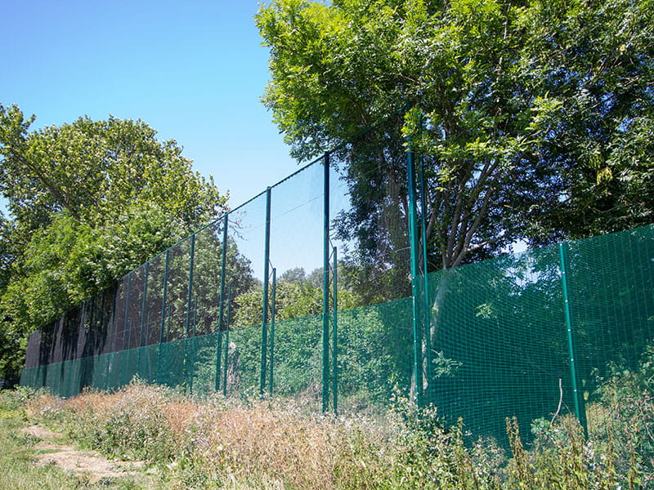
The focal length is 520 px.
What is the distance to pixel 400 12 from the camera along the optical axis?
8664mm

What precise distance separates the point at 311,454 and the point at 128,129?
27.6 meters

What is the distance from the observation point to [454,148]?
6.96 m

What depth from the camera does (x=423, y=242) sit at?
237 inches

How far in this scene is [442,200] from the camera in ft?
27.6

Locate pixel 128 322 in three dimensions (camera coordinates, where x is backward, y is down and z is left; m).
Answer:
(-15.46, 2.33, 5.92)

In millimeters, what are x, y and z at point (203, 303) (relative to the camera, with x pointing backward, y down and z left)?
(-10891, 1230, 2589)

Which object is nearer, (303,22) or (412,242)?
(412,242)

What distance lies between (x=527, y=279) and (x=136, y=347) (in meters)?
12.4

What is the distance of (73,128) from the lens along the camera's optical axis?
92.5 feet

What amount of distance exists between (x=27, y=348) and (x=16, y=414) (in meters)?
16.6

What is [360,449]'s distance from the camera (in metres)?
4.56

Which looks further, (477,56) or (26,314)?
(26,314)

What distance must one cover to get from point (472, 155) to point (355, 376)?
3542mm

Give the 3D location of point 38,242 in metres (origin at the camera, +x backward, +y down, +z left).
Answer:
(-29.02, -0.16, 16.15)

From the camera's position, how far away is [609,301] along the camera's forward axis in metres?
3.99

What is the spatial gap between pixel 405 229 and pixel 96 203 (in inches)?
998

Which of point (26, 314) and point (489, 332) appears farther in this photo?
point (26, 314)

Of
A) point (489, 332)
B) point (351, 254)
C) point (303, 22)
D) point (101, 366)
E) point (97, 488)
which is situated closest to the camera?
point (489, 332)

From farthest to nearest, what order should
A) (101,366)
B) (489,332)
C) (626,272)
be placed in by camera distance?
1. (101,366)
2. (489,332)
3. (626,272)

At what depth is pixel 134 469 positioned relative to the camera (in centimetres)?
708

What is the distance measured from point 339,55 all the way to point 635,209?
4.77m

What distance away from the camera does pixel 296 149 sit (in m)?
10.8
